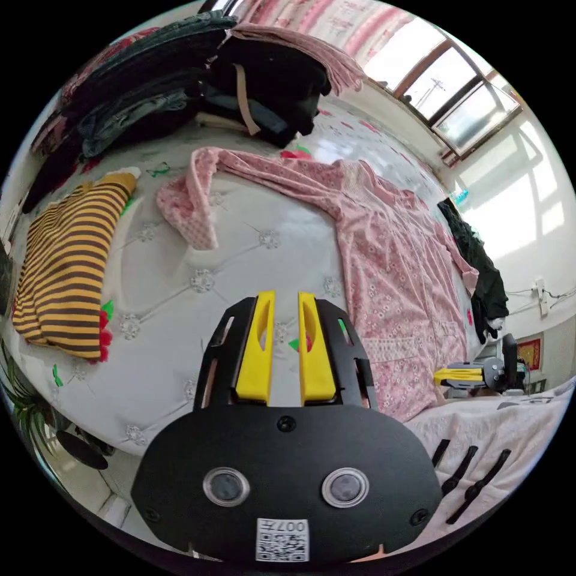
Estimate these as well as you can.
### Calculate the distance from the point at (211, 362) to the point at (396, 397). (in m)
0.291 m

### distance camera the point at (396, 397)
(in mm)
211 mm

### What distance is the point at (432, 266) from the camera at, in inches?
14.5 in

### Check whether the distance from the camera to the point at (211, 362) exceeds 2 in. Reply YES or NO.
YES

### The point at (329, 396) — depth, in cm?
6.0 cm

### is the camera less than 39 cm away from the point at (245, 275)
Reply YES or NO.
YES

